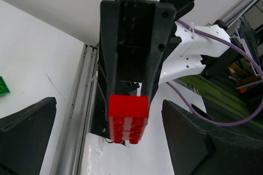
The red lego brick at (128,118) is positioned to the gripper's right.
In this image, the depth of the red lego brick at (128,118) is roughly 15cm.
